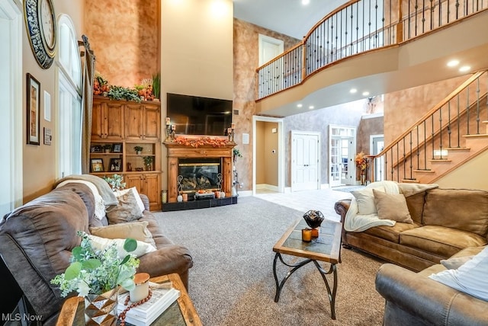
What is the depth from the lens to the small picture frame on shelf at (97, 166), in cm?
510.5
